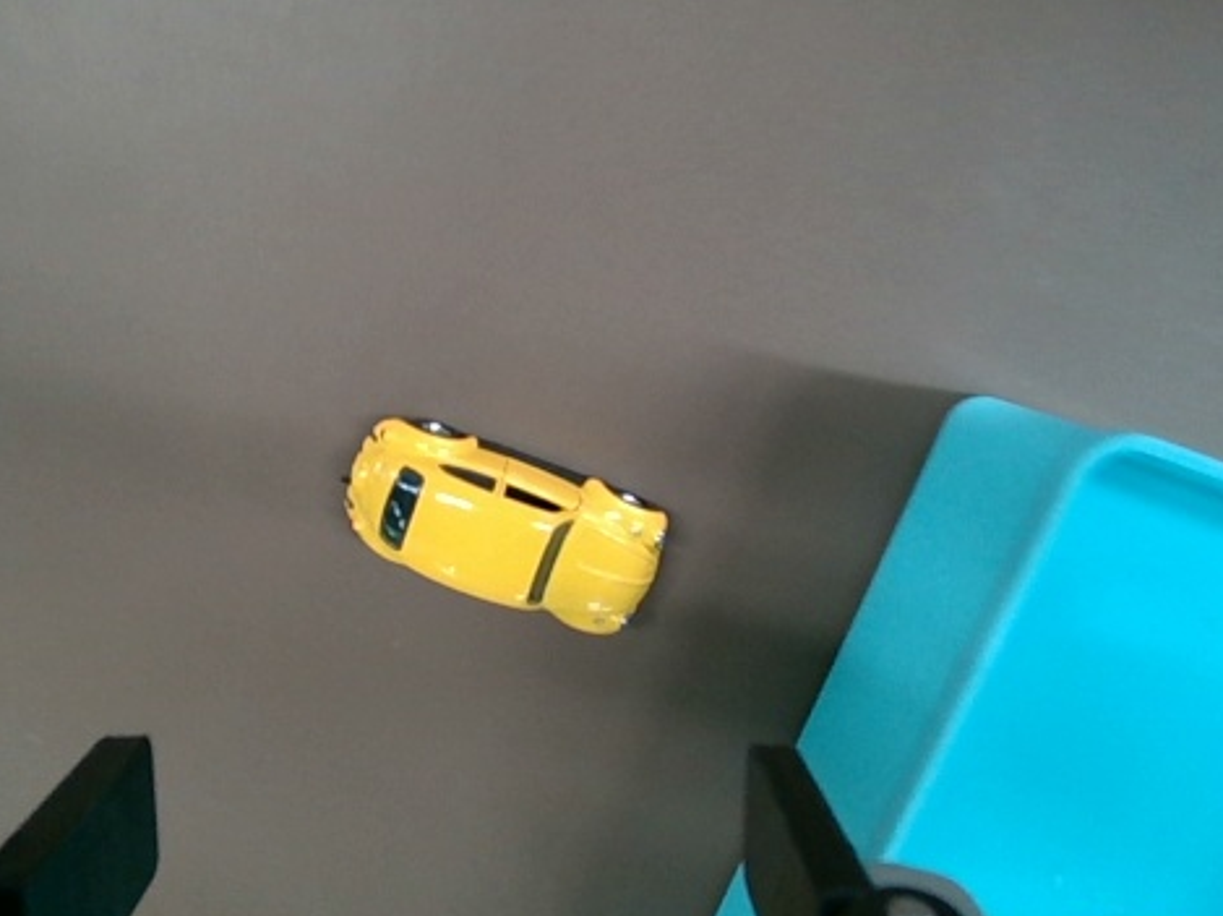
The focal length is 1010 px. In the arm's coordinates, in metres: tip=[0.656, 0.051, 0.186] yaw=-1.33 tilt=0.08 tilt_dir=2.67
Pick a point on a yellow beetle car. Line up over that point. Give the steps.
Yellow beetle car: at (504, 525)
Going straight down, the gripper lands at: (511, 500)
Error right in the picture ≈ -0.002 m
Error up in the picture ≈ -0.008 m
Picture right, in the arm's axes = (cos(yaw), sin(yaw)) = (cos(-1.33), sin(-1.33)) = (0.238, -0.971)
Picture up, in the arm's axes = (-sin(yaw), cos(yaw)) = (0.971, 0.238)
Move = error right × picture right + error up × picture up = -0.002 × (0.238, -0.971) + (-0.008) × (0.971, 0.238) = (-0.008, 0.000) m
Target = tip + move = (0.656, 0.051) + (-0.008, 0.000) = (0.648, 0.051) m
Distance to move = √((-0.008)² + 0.000²) = 0.008 m
Lined up already (within 0.02 m)? 0.008 < 0.02, so yes
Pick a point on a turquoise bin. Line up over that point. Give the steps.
Turquoise bin: at (1083, 713)
Going straight down, the gripper lands at: (511, 500)
Error right in the picture ≈ 0.200 m
Error up in the picture ≈ -0.086 m
Picture right, in the arm's axes = (cos(yaw), sin(yaw)) = (cos(-1.33), sin(-1.33)) = (0.238, -0.971)
Picture up, in the arm's axes = (-sin(yaw), cos(yaw)) = (0.971, 0.238)
Move = error right × picture right + error up × picture up = 0.200 × (0.238, -0.971) + (-0.086) × (0.971, 0.238) = (-0.036, -0.215) m
Target = tip + move = (0.656, 0.051) + (-0.036, -0.215) = (0.620, -0.164) m
Distance to move = √((-0.036)² + (-0.215)²) = 0.218 m
Lined up already (within 0.02 m)? 0.218 ≥ 0.02, so no
